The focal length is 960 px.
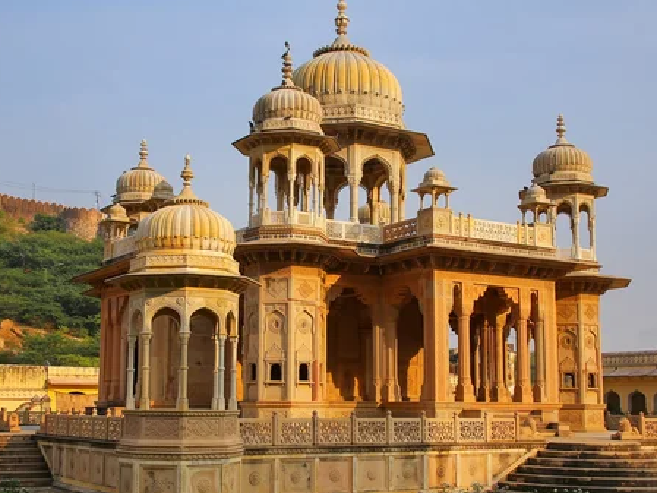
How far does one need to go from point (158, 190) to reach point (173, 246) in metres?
13.1

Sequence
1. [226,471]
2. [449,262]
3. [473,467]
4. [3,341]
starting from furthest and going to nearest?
[3,341], [449,262], [473,467], [226,471]

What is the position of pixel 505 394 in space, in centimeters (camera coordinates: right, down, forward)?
(459, 383, 2487)

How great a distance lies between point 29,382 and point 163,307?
32004mm

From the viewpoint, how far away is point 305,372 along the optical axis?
74.1 feet

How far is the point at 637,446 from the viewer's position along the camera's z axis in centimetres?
1991

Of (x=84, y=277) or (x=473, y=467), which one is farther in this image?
(x=84, y=277)

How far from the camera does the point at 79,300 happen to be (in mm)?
68966

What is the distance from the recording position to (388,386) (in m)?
23.9

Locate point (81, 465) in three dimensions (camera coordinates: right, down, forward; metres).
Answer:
(-5.18, 4.60, 19.92)

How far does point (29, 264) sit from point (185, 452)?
6568 centimetres

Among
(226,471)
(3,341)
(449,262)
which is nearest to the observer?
(226,471)

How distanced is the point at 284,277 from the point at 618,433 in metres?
8.19

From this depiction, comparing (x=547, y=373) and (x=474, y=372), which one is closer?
(x=547, y=373)

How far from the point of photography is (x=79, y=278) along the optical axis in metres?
29.7

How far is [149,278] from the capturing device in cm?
1605

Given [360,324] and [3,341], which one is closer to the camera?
[360,324]

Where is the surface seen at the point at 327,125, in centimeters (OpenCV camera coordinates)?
(-4, -330, 2607)

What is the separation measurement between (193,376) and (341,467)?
27.6 ft

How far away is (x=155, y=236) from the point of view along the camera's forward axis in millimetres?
16297

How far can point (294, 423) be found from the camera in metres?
17.6

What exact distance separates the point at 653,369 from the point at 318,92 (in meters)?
22.0

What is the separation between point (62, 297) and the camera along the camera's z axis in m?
68.9
